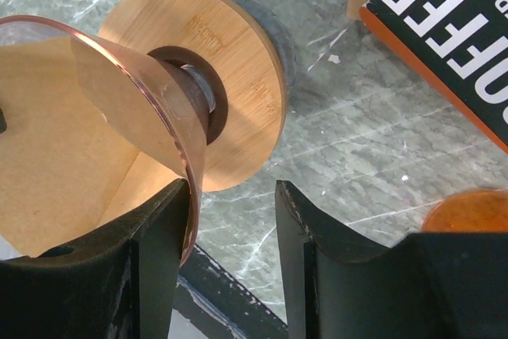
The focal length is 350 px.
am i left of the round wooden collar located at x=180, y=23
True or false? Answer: false
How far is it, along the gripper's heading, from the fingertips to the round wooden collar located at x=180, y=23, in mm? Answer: 80
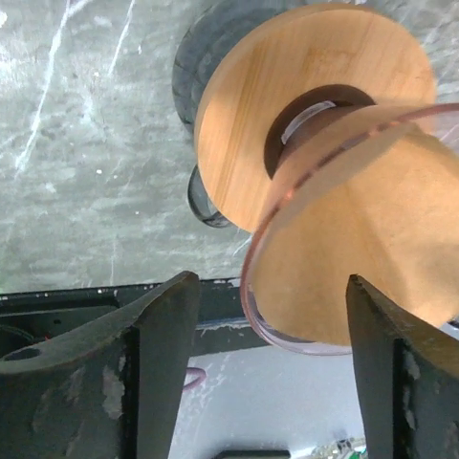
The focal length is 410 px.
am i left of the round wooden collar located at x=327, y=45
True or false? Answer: true
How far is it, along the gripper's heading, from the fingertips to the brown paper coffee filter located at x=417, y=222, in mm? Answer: 36
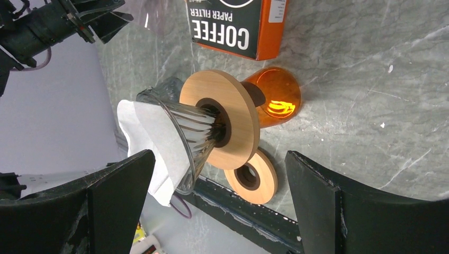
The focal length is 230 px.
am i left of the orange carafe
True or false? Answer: true
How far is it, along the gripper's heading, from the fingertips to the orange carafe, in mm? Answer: 165
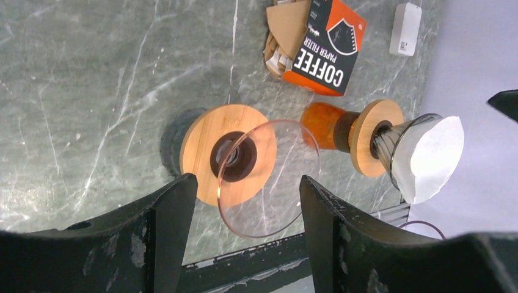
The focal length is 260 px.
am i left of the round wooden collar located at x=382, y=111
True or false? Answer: true
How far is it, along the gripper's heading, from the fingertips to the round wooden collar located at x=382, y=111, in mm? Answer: 205
